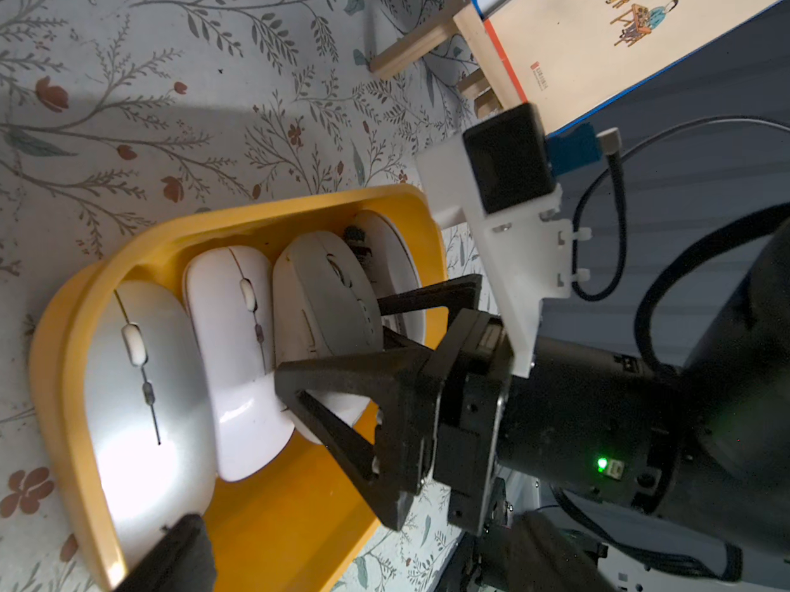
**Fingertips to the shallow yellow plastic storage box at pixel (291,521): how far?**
14.9 cm.

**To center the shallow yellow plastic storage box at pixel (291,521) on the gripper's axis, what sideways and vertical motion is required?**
3.4 cm to the left and 11.5 cm down.

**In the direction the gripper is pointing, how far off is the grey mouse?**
6.5 cm.

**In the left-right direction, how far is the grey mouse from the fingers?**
7.9 cm to the left.

